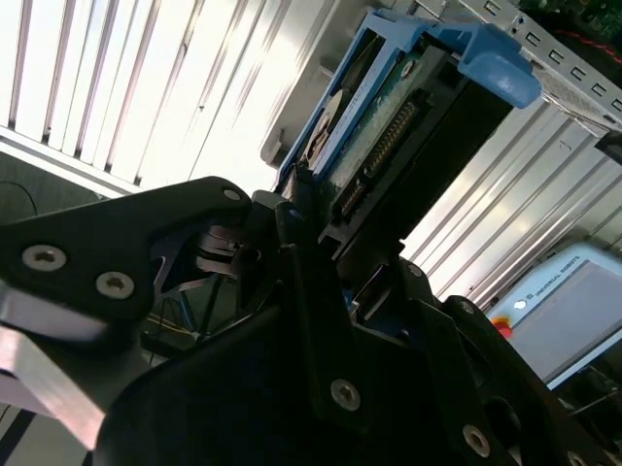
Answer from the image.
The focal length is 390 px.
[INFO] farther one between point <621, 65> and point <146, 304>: Point <621, 65>
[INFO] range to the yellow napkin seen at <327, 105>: No yellow napkin in this image
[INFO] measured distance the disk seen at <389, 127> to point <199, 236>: 6.2cm
